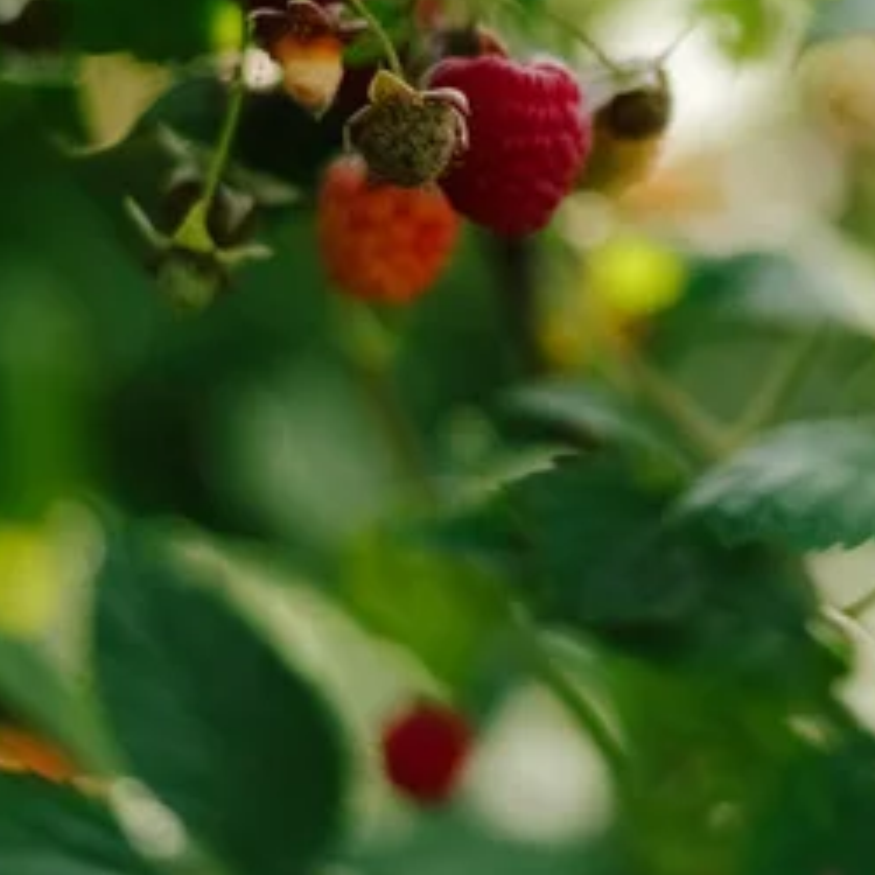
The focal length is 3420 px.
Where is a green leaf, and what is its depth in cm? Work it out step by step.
Position in the image: (215, 715)
Endpoints: (106, 551), (313, 862)
Size in pixels = sqrt((313 - 106)^2 + (862 - 551)^2) = 374 px
Actual size: about 5.2 cm
Depth = focal length * actual size / size in pixels = 3420 * 5.2 / 374 = 47.6 cm
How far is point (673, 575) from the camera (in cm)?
42.1
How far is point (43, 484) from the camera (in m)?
0.619
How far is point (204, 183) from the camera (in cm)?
38.0
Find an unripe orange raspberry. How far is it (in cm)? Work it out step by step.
Position in the image: (383, 236)
Endpoints: (320, 187), (439, 278)
Size in pixels = sqrt((439 - 320)^2 + (278 - 187)^2) = 150 px
Actual size: about 1.8 cm
Depth = focal length * actual size / size in pixels = 3420 * 1.8 / 150 = 41.0 cm
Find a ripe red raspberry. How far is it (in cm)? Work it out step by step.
Position in the image: (516, 141)
Endpoints: (512, 61), (516, 232)
Size in pixels = sqrt((516 - 512)^2 + (232 - 61)^2) = 171 px
Actual size: about 1.8 cm
Depth = focal length * actual size / size in pixels = 3420 * 1.8 / 171 = 36.0 cm
